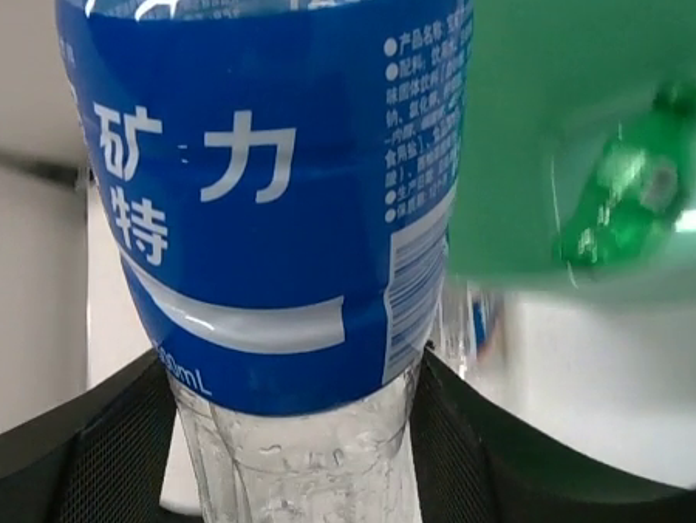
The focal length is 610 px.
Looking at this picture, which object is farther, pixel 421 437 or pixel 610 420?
pixel 610 420

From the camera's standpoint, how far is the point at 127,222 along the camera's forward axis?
9.2 centimetres

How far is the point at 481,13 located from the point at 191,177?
0.36m

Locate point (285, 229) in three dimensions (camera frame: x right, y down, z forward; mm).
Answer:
(-9, -4, 86)

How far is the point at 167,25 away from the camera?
0.242ft

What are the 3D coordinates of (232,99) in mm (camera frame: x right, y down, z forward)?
(-15, -20, 77)

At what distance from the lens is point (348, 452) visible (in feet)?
0.40

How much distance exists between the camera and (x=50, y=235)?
982 millimetres

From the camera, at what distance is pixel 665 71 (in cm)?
47.4

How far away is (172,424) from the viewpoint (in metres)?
0.14

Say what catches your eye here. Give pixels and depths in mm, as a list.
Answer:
- green bottle (620,194): 478 mm
- mint-green bin (597,62): 463 mm
- blue-labelled plastic bottle (272,140): 80 mm

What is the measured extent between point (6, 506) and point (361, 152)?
0.201 ft

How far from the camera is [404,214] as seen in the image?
93 millimetres

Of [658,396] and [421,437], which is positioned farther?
[658,396]

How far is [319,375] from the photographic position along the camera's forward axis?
0.335 feet

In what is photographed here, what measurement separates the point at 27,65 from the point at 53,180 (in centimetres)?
32.5

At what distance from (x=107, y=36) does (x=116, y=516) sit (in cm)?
7.6

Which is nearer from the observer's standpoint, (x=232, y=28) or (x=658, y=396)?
(x=232, y=28)
